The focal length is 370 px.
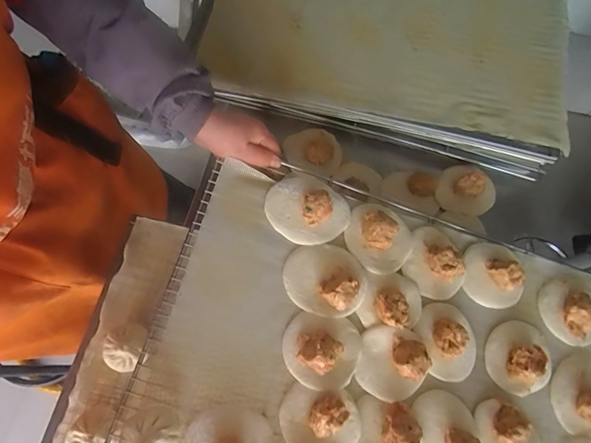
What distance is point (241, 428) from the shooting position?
0.399m

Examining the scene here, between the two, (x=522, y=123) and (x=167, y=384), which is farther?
(x=522, y=123)

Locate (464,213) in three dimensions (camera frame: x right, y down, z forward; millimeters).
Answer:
(260, -12, 573)

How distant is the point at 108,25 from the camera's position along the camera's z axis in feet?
1.238

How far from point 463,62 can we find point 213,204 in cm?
45.7

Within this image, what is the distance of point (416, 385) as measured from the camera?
1.403 feet

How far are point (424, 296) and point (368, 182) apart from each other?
20.8 centimetres

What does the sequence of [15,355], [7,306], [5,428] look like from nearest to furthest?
1. [7,306]
2. [15,355]
3. [5,428]

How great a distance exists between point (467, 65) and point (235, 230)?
1.491 feet

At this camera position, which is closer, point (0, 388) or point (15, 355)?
point (15, 355)

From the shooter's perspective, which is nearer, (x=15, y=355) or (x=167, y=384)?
(x=167, y=384)

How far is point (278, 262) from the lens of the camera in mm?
459

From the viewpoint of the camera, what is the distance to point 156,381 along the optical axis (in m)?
0.403

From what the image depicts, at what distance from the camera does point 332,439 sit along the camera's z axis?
40.2cm

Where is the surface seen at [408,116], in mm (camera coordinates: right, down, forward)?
(168, -156, 555)

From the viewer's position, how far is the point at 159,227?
52.5cm

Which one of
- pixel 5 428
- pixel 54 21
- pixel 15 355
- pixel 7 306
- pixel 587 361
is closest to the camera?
pixel 54 21

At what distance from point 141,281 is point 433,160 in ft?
1.602

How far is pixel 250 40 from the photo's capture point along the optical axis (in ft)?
2.637

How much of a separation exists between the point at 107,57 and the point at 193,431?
404 millimetres

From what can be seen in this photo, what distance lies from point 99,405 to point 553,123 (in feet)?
2.449

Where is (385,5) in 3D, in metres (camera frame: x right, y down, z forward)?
(0.153, -0.369, 0.635)

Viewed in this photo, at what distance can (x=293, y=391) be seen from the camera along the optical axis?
1.373 ft
